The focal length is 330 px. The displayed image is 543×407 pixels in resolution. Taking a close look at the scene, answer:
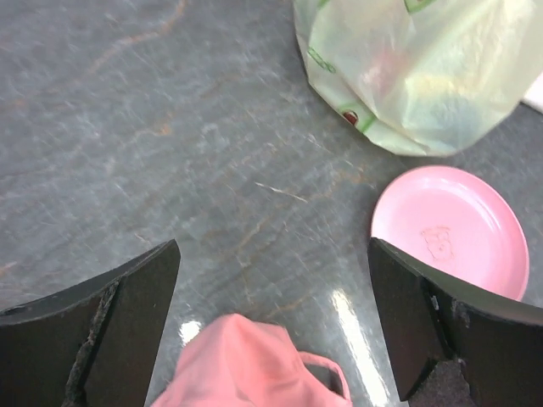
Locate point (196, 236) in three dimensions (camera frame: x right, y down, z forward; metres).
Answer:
(-0.093, 0.038, 0.388)

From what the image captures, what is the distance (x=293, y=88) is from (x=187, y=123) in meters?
0.154

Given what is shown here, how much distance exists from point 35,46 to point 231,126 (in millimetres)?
281

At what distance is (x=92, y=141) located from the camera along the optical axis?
1.337ft

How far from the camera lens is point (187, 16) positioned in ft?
1.568

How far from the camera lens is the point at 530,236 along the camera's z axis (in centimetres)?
44.0

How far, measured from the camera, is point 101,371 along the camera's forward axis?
0.272ft

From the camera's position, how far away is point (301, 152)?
0.436 m

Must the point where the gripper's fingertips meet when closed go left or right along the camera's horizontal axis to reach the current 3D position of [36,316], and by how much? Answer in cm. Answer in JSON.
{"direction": "left", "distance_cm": 4.7}

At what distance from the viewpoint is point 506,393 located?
6.4 centimetres

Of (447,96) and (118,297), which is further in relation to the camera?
(447,96)

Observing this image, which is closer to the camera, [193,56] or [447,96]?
[447,96]

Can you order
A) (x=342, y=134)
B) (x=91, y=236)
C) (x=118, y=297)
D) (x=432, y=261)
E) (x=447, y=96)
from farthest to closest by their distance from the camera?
(x=342, y=134) > (x=432, y=261) > (x=91, y=236) > (x=447, y=96) > (x=118, y=297)

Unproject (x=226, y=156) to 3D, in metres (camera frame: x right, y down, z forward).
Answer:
(-0.063, -0.061, 0.422)

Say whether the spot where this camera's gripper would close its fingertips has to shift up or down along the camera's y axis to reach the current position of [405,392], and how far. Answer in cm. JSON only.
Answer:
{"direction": "down", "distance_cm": 4.2}

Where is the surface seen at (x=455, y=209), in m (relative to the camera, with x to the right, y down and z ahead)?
(0.231, 0.007, 0.428)

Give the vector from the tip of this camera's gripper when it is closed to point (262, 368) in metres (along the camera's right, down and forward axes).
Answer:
(-0.012, 0.145, 0.181)

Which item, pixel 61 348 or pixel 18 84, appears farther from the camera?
pixel 18 84

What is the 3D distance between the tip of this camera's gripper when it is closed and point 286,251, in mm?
250

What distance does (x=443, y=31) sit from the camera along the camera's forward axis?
1.014ft

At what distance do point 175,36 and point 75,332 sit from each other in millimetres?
484

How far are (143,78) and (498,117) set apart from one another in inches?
16.95

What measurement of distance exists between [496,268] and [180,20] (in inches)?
21.36

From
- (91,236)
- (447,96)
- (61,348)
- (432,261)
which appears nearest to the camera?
(61,348)

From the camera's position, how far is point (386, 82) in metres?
0.362

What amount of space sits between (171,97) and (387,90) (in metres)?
0.270

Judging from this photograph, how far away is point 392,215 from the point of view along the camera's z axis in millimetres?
413
